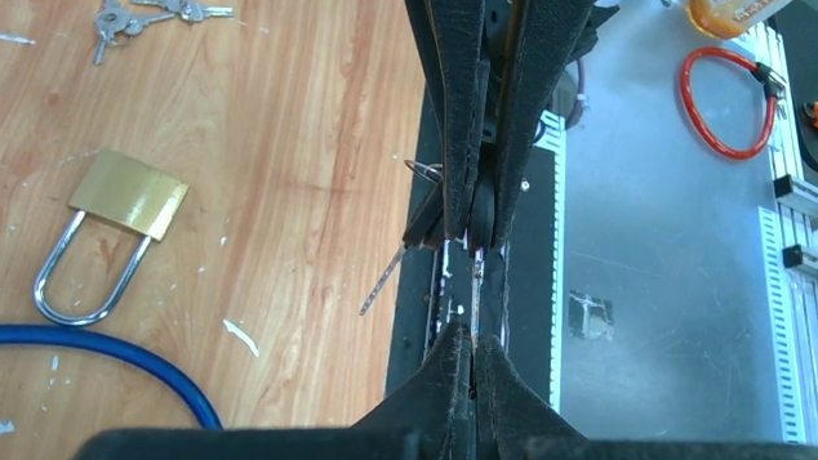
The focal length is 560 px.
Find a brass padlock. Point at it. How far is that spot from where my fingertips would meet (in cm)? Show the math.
Where the fingertips would meet: at (472, 340), depth ≈ 14.9 cm
Brass padlock: at (125, 193), depth ≈ 36.2 cm
Ahead = object depth - fingertip depth = 36.2 - 14.9 = 21.3 cm
Right of the fingertips ≈ -22.9 cm
Down from the fingertips ≈ -6.9 cm
Total distance = sqrt(ahead^2 + right^2 + down^2) = sqrt(21.3^2 + (-22.9)^2 + (-6.9)^2) = 32.0 cm
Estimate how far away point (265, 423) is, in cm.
38.3
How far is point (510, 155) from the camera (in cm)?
12.7
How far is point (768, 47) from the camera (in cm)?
91.0
